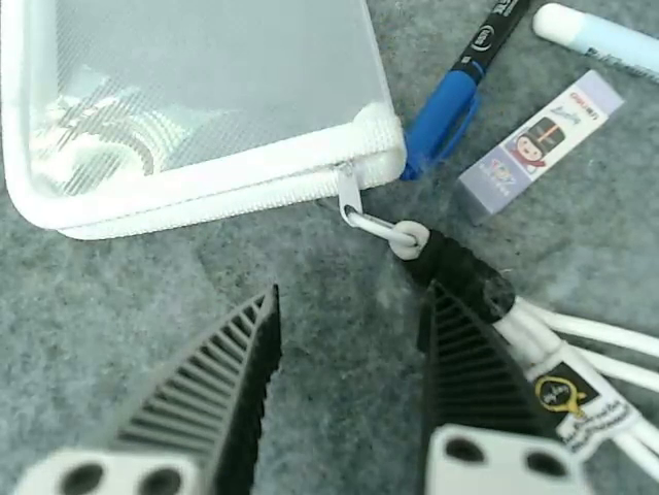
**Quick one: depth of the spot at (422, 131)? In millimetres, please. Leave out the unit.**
163

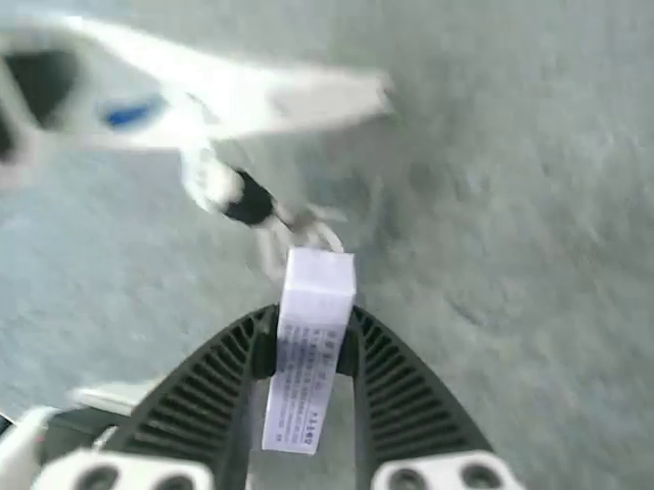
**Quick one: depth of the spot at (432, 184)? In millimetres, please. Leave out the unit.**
319

